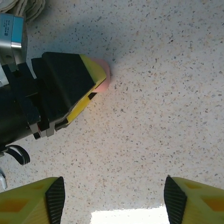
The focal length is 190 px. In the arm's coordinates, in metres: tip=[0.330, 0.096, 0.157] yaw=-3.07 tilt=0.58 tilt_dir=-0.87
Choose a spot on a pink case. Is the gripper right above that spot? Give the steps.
Pink case: pixel (107, 84)
Spot straight below the gripper: (156, 144)
Gap right in the image ≈ -0.059 m
Gap up in the image ≈ 0.076 m
Image right, in the arm's axes = (cos(yaw), sin(yaw)) = (cos(-3.07), sin(-3.07)) = (-0.997, -0.072)
Image up, in the arm's axes = (-sin(yaw), cos(yaw)) = (0.072, -0.997)
Move = gap right × image right + gap up × image up = -0.059 × (-0.997, -0.072) + 0.076 × (0.072, -0.997) = (0.064, -0.072) m
Goal = tip + move = (0.330, 0.096) + (0.064, -0.072) = (0.394, 0.024) m
Length of the move = √(0.064² + (-0.072)²) = 0.096 m
Lined up (within 0.02 m)? 0.096 ≥ 0.02, so no
